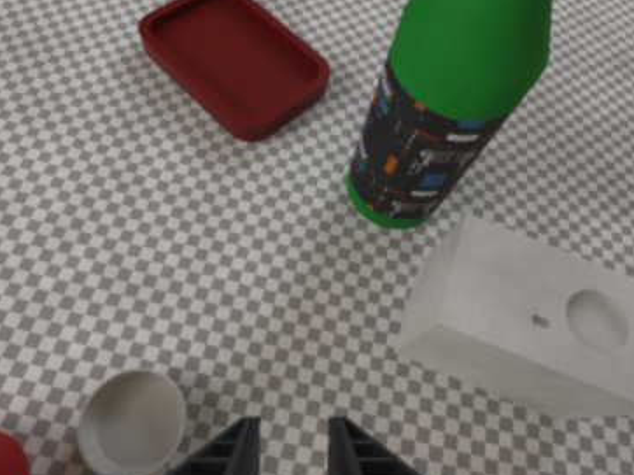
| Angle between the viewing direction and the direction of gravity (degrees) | 25 |
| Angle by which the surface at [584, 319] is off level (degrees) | 0 |
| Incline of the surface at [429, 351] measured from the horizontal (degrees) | 90 |
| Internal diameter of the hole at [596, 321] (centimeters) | 3.1 |
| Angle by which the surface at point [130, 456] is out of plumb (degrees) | 90 |
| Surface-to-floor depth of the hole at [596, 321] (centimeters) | 0.5 |
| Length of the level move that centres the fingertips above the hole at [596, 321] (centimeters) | 15.8 |
